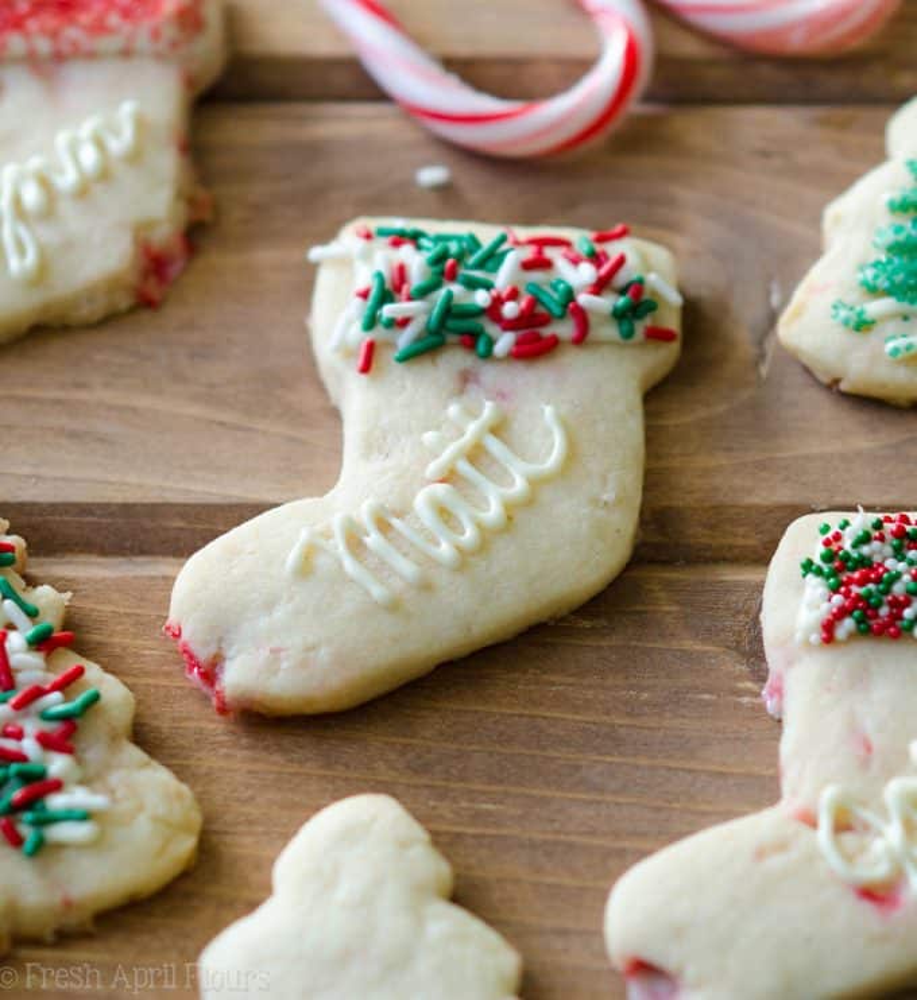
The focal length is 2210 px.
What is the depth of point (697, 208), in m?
0.34
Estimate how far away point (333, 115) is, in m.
0.35
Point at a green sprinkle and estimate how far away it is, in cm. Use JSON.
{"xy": [54, 816], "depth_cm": 26.8}
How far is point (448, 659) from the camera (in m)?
0.29
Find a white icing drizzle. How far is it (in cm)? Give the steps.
Pixel: (438, 506)
Edge pixels: (290, 573), (563, 427)
Apparent size = sqrt((563 - 290)^2 + (573 - 427)^2) = 310 px
Physical size ≈ 4.1 cm
Depth = focal length * physical size / apparent size = 2210 * 4.1 / 310 = 29.2 cm
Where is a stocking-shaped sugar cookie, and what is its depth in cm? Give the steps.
Pixel: (442, 462)
Edge pixels: (248, 705), (625, 228)
Apparent size = sqrt((625 - 248)^2 + (705 - 228)^2) = 608 px
Physical size ≈ 8.2 cm
Depth = focal length * physical size / apparent size = 2210 * 8.2 / 608 = 29.8 cm
